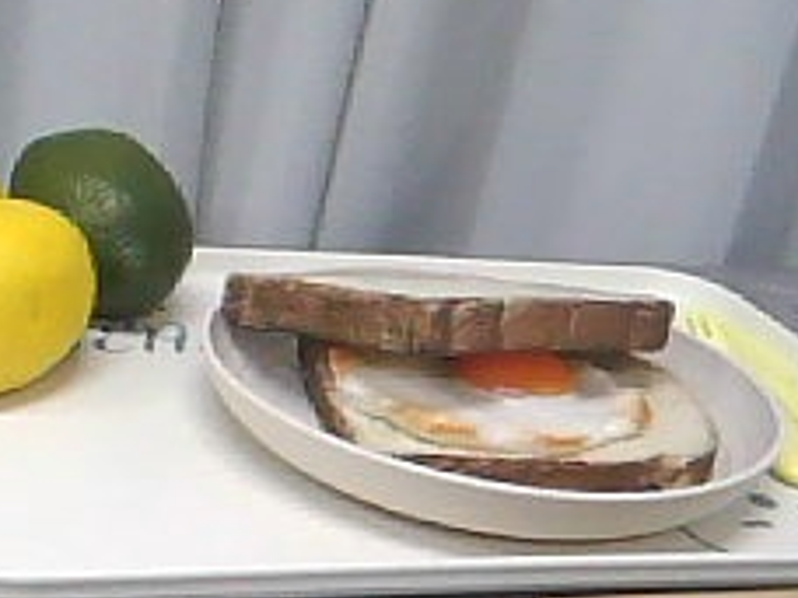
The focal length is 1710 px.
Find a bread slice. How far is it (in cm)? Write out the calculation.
Position in the image: (372, 312)
Edge pixels: (222, 305), (669, 327)
Apparent size = √((669 - 222)² + (327 - 305)²) = 448 px
Actual size ≈ 15.5 cm
Depth = focal length × actual size / apparent size = 1710 × 15.5 / 448 = 59.2 cm
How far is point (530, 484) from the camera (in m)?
0.536
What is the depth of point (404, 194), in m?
0.808
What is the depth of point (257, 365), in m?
0.590
